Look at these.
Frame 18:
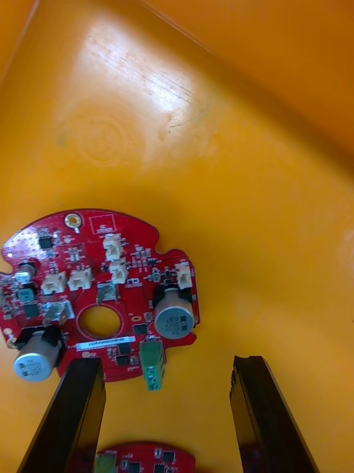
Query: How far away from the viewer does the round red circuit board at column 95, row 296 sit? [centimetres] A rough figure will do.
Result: 13
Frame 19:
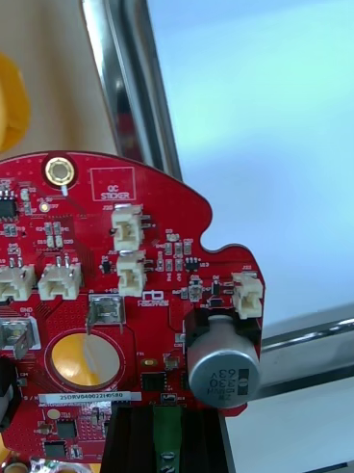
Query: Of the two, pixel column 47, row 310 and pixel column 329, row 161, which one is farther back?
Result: pixel column 329, row 161
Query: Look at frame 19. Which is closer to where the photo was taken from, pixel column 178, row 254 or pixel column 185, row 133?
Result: pixel column 178, row 254
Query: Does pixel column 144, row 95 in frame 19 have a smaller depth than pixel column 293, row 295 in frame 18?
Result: No.
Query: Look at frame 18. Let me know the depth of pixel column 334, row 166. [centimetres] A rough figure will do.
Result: 13
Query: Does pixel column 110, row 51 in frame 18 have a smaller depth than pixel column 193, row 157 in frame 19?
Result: Yes.
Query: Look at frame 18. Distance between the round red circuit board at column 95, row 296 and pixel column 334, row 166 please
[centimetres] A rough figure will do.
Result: 12
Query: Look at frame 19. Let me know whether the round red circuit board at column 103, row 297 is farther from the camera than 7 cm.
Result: Yes.
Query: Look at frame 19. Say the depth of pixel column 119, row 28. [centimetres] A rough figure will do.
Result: 17
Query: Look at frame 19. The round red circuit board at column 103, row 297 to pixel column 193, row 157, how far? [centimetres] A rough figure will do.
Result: 13
